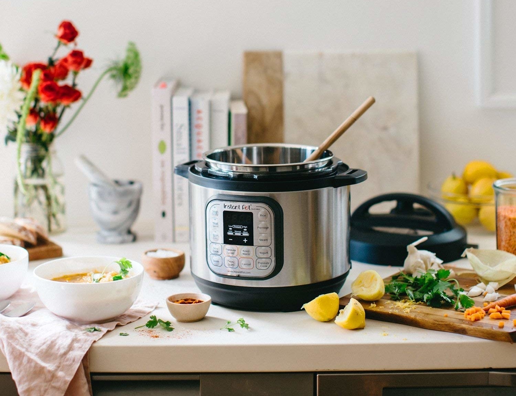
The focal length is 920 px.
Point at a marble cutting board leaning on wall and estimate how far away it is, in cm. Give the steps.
Location: (370, 134)
Endpoints: (283, 51), (418, 175)
Span in pixels = √((418 − 283)² + (175 − 51)²) = 183 px
True span ≈ 39.9 cm
Depth = focal length × true span / span in pixels = 920 × 39.9 / 183 = 200.6 cm
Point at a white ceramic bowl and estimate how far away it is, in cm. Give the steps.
Location: (86, 293)
Endpoints: (36, 286), (139, 291)
Span in pixels = √((139 − 36)² + (291 − 286)²) = 103 px
True span ≈ 16.1 cm
Depth = focal length × true span / span in pixels = 920 × 16.1 / 103 = 143.8 cm
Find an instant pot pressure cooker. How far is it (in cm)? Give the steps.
Location: (269, 224)
Endpoints: (190, 227), (348, 221)
Span in pixels = √((348 − 190)² + (227 − 221)²) = 158 px
True span ≈ 25.2 cm
Depth = focal length × true span / span in pixels = 920 × 25.2 / 158 = 146.7 cm
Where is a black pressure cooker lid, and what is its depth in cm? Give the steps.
Location: (403, 231)
Endpoints: (351, 231), (464, 229)
Span in pixels = √((464 − 351)² + (231 − 229)²) = 113 px
True span ≈ 22.0 cm
Depth = focal length × true span / span in pixels = 920 × 22.0 / 113 = 179.1 cm
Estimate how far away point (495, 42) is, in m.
2.004
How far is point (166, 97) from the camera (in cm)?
185.1
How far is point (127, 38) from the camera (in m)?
1.995
